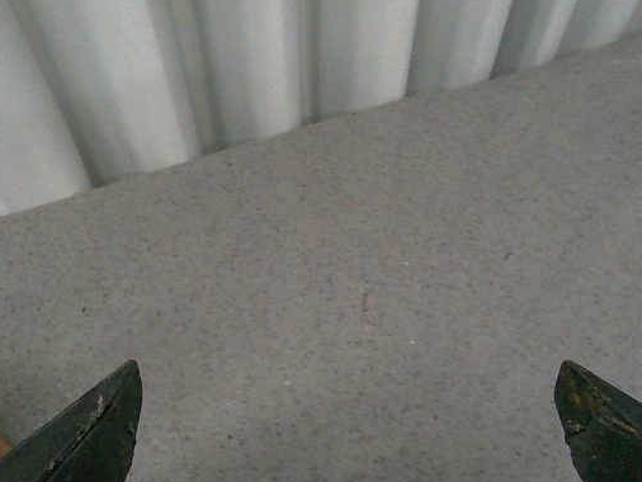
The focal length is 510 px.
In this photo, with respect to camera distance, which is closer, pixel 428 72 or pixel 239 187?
pixel 239 187

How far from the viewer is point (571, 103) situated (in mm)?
558

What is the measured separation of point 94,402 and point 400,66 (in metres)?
0.516

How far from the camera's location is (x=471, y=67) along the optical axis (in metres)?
0.577

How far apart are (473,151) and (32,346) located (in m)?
0.424

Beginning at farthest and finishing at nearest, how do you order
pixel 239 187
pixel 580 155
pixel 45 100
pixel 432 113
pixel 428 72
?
pixel 428 72 → pixel 432 113 → pixel 580 155 → pixel 239 187 → pixel 45 100

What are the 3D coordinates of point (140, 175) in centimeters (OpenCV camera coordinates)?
(-17.3, -6.3, 47.9)

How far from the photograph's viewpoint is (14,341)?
355mm

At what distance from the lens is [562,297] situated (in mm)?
388

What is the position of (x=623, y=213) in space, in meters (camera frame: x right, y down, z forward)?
(0.261, -0.023, 0.447)

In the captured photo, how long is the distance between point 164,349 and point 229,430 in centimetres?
7.9

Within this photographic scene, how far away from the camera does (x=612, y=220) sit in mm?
443

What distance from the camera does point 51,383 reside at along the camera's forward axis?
0.333m

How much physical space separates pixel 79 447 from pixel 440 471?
0.275 metres

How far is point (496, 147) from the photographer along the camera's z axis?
50.9 centimetres

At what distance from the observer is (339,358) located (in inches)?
13.79

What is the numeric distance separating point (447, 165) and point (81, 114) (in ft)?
1.122

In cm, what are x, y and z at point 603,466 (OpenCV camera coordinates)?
(4.8, 3.9, 8.6)

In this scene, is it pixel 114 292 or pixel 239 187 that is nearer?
pixel 114 292

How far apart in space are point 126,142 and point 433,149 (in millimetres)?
299

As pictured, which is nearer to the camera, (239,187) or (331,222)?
(331,222)

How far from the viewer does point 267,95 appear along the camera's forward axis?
0.508 metres

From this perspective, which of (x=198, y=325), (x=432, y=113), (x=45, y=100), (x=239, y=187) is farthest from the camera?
(x=432, y=113)
